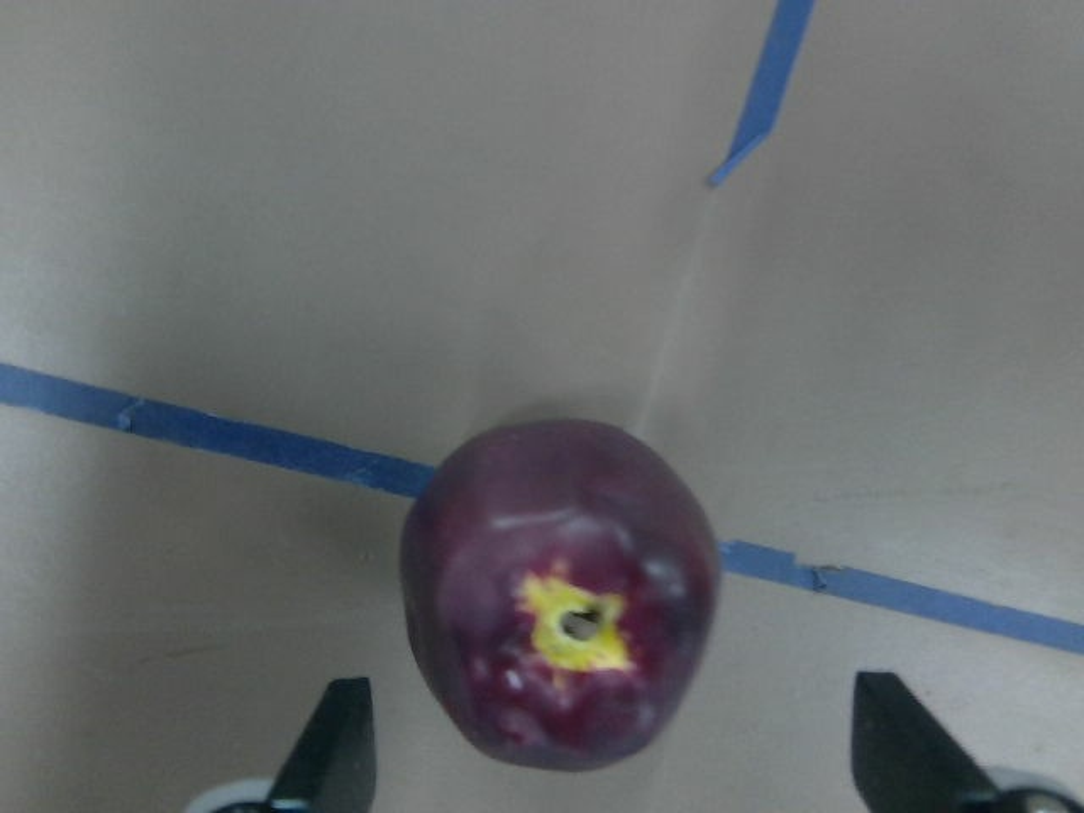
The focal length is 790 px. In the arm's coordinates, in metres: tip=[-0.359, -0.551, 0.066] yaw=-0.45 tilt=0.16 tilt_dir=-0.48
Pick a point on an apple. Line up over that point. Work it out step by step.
Apple: pixel (559, 558)
Going straight down, the gripper lands at: (607, 691)
Offset right in the picture: about -0.009 m
Offset up in the picture: about 0.028 m
Picture right, in the arm's axes = (cos(yaw), sin(yaw)) = (cos(-0.45), sin(-0.45)) = (0.900, -0.435)
Picture up, in the arm's axes = (-sin(yaw), cos(yaw)) = (0.435, 0.900)
Move = offset right * picture right + offset up * picture up = -0.009 * (0.900, -0.435) + 0.028 * (0.435, 0.900) = (0.004, 0.029) m
Goal = tip + move = (-0.359, -0.551) + (0.004, 0.029) = (-0.355, -0.522) m
Length of the move = sqrt(0.004^2 + 0.029^2) = 0.029 m
Already lined up (within 0.02 m)? 0.029 >= 0.02, so no
